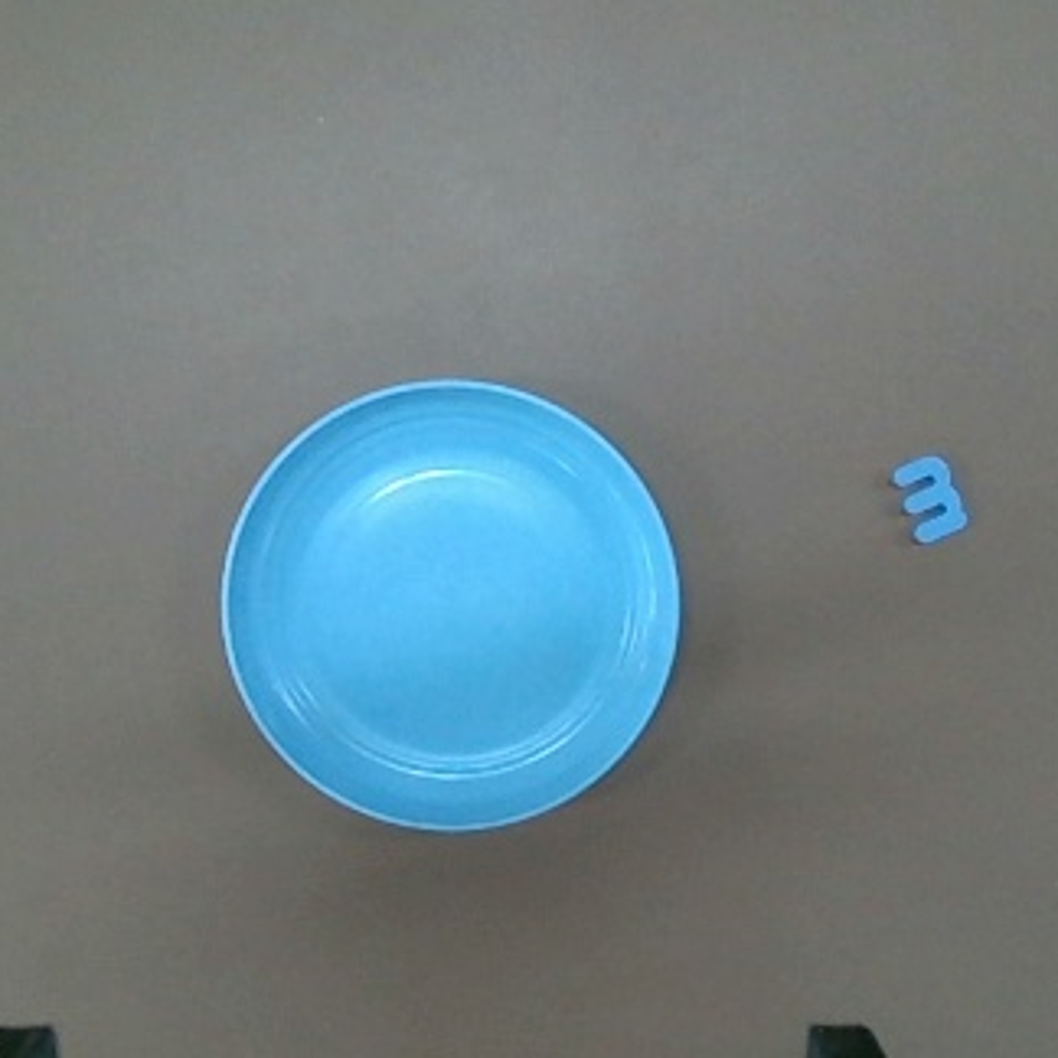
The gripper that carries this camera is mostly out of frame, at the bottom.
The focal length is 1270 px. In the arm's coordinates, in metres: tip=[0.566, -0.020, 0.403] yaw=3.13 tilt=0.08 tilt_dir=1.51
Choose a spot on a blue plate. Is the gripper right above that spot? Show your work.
Blue plate: pixel (452, 579)
Where the gripper would land: (496, 566)
Gap right in the picture ≈ -0.020 m
Gap up in the picture ≈ -0.005 m
Picture right, in the arm's axes = (cos(yaw), sin(yaw)) = (cos(3.13), sin(3.13)) = (-1.000, 0.012)
Picture up, in the arm's axes = (-sin(yaw), cos(yaw)) = (-0.012, -1.000)
Move = gap right * picture right + gap up * picture up = -0.020 * (-1.000, 0.012) + (-0.005) * (-0.012, -1.000) = (0.020, 0.005) m
New position = tip + move = (0.566, -0.020) + (0.020, 0.005) = (0.586, -0.015) m
Distance to move = sqrt(0.020^2 + 0.005^2) = 0.021 m
Lined up (within 0.02 m)? 0.021 >= 0.02, so no
